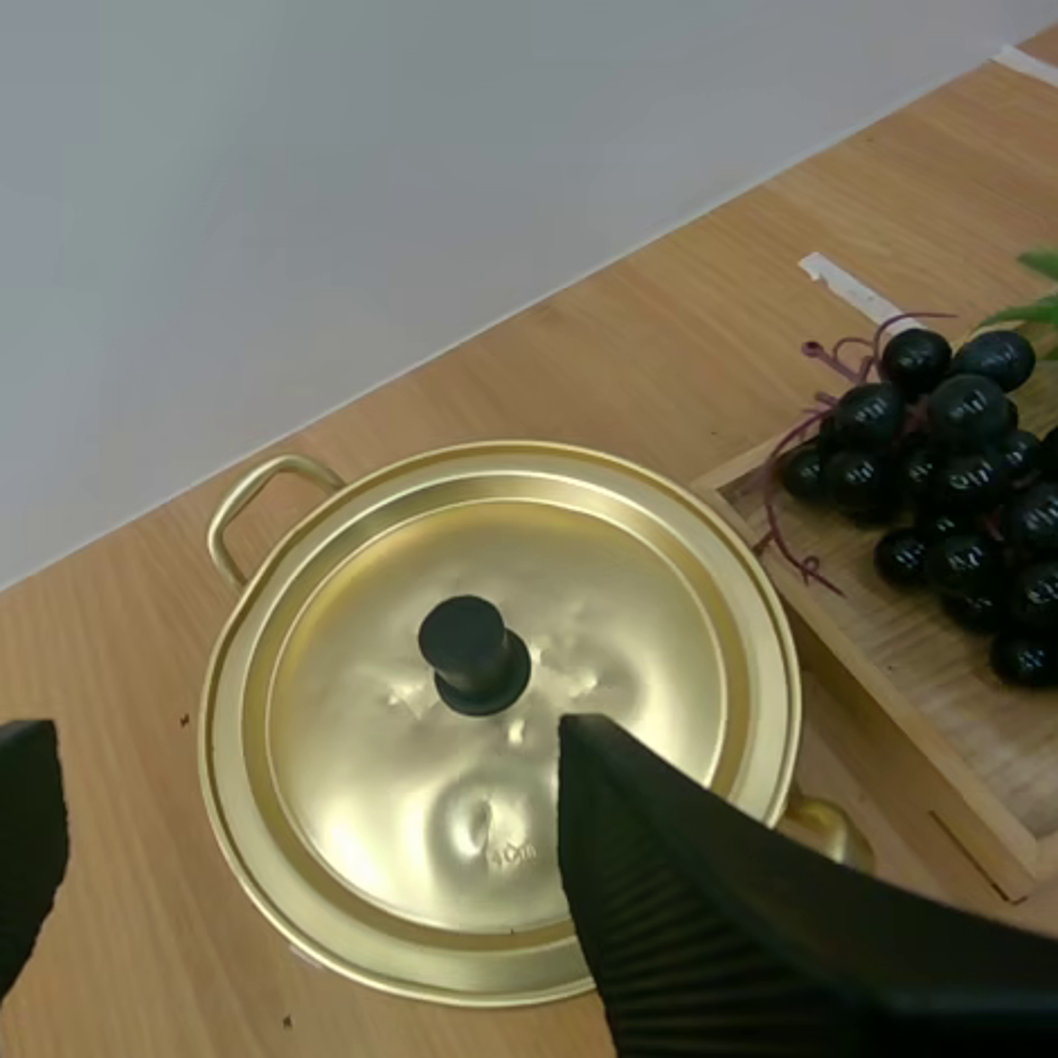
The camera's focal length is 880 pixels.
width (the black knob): 2.3 cm
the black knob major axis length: 3.4 cm
